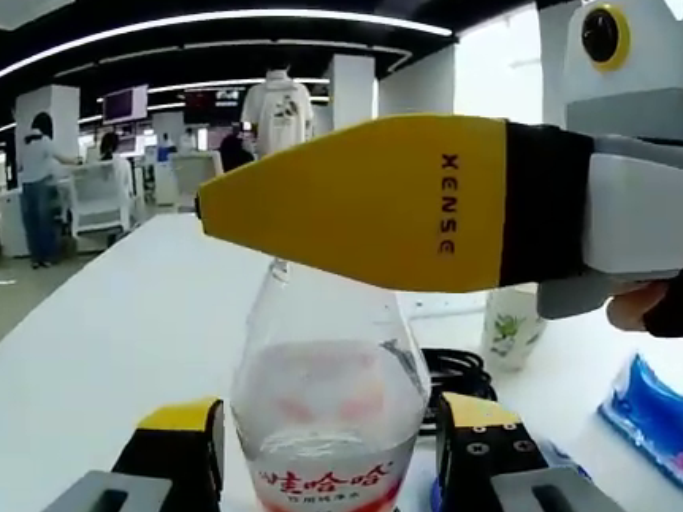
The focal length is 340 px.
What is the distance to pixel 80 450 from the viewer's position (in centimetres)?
14.6

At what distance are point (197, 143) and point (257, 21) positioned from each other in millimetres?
2194

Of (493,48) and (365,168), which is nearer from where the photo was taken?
(365,168)

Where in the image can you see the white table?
(97,344)

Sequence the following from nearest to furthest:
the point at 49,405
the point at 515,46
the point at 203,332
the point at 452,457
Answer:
the point at 452,457 → the point at 49,405 → the point at 203,332 → the point at 515,46

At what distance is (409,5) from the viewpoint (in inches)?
125.42

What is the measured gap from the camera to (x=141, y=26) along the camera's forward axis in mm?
2800

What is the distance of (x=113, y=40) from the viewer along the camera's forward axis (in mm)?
3153

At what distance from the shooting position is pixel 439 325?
34.6 cm

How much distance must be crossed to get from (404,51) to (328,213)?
19.379ft

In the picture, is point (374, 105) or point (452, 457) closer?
point (452, 457)

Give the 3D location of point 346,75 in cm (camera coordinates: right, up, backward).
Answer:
(11.8, 304.4, -508.7)

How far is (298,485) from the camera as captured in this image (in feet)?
0.240

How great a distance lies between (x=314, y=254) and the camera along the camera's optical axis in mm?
75

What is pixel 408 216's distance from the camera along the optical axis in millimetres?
72

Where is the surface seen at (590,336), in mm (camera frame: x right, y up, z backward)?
(298, -94, -310)

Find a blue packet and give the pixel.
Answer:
(663, 419)

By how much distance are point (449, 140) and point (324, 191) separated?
30mm

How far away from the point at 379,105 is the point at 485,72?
281.0 cm

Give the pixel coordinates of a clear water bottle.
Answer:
[328, 447]
